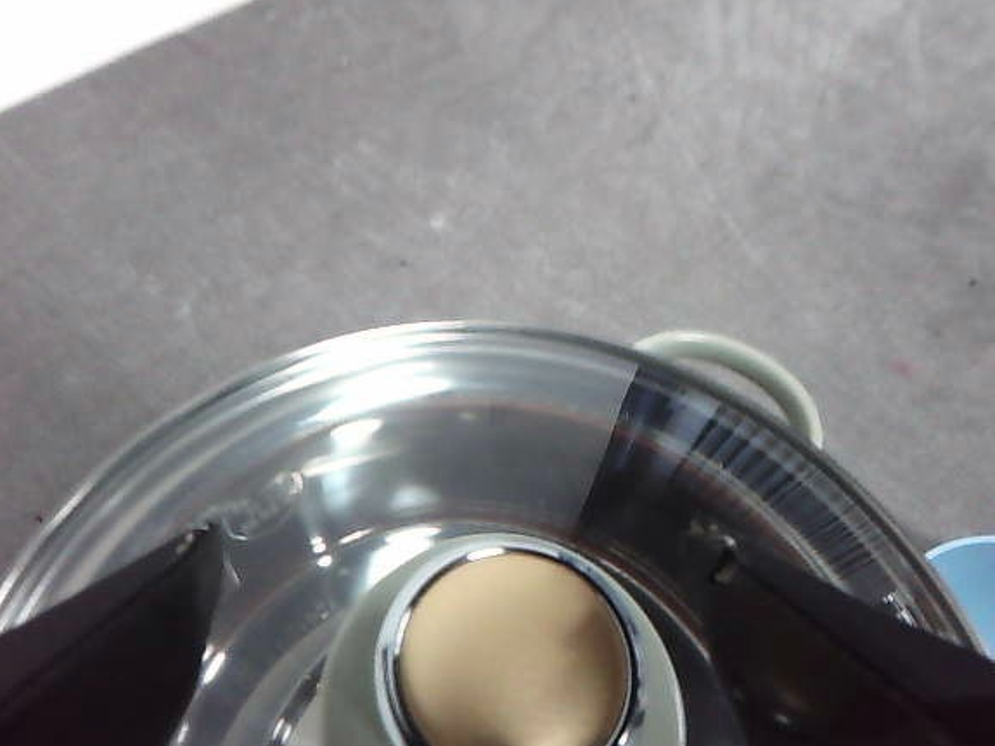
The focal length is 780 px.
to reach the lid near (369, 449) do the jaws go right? no
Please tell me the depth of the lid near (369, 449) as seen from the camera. 24.3cm
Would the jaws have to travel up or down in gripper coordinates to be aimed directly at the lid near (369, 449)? down
